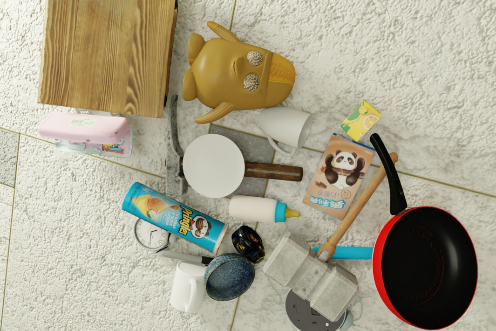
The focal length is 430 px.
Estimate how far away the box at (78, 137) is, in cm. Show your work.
Opposite edges: (37, 130), (132, 138)
Real size ≈ 20.9 cm
Size in the image = √((132 - 37)² + (138 - 130)²) = 95 px
Distance = focal length · real size / size in the image = 430 · 20.9 / 95 = 94.6 cm
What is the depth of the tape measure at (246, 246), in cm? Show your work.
Opposite edges: (236, 229), (262, 260)
Real size ≈ 8.4 cm
Size in the image = √((262 - 236)² + (260 - 229)²) = 40 px
Distance = focal length · real size / size in the image = 430 · 8.4 / 40 = 90.3 cm
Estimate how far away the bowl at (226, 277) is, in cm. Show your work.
Opposite edges: (204, 277), (254, 277)
Real size ≈ 11.0 cm
Size in the image = 254 - 204 = 50 px
Distance = focal length · real size / size in the image = 430 · 11.0 / 50 = 94.6 cm
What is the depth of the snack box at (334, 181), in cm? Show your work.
Opposite edges: (355, 141), (323, 211)
Real size ≈ 15.1 cm
Size in the image = √((355 - 323)² + (211 - 141)²) = 77 px
Distance = focal length · real size / size in the image = 430 · 15.1 / 77 = 84.3 cm
